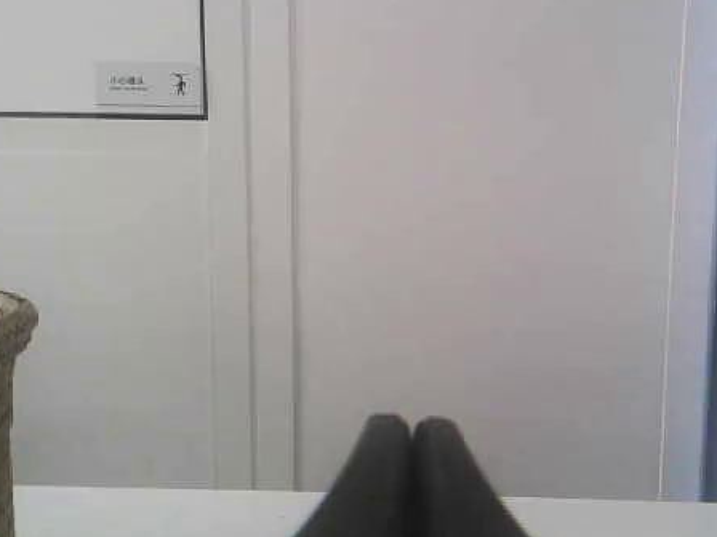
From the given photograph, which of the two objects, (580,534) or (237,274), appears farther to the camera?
(237,274)

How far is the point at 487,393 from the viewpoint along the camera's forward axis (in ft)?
3.526

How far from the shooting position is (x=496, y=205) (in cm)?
102.8

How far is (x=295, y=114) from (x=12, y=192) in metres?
0.379

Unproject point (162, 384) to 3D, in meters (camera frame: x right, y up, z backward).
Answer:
(-0.266, -0.158, -1.099)

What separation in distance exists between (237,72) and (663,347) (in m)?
0.667

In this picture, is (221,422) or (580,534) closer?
(580,534)

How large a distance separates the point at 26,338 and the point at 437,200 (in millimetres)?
716

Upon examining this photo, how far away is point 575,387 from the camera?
106.5 cm

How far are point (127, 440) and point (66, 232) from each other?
11.68 inches

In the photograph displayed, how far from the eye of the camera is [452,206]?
1.031m

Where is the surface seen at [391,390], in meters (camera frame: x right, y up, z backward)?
(0.045, -0.168, -1.082)

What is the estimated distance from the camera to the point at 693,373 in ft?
3.446

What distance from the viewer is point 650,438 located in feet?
3.515

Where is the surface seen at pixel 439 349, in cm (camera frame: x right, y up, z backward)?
(11.0, -11.0, -106.7)

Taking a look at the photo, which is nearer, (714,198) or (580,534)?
(580,534)

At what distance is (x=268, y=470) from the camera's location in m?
1.112

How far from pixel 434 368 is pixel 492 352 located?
0.082m

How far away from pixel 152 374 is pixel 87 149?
0.310 m

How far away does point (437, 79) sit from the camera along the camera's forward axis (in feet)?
3.285

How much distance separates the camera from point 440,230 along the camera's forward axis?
3.406 ft
